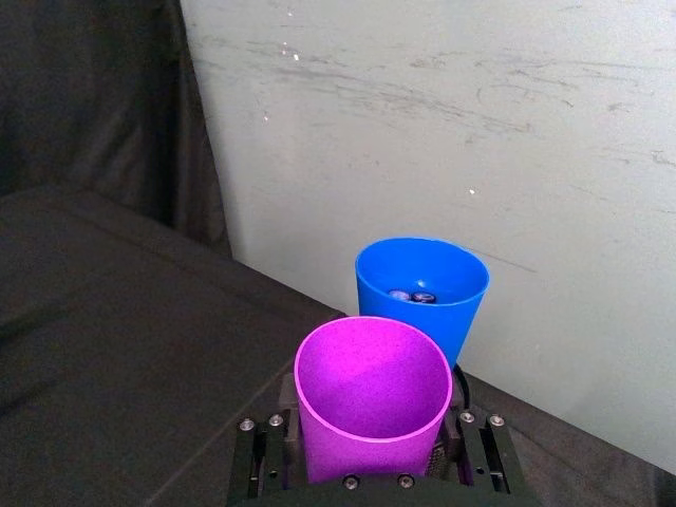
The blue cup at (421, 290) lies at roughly 22.8 cm from the camera.
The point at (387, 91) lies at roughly 58.7 cm from the camera.
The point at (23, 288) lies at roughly 46.8 cm from the camera.
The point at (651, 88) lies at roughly 40.4 cm from the camera.
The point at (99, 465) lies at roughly 30.0 cm from the camera.
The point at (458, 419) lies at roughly 14.0 cm from the camera.
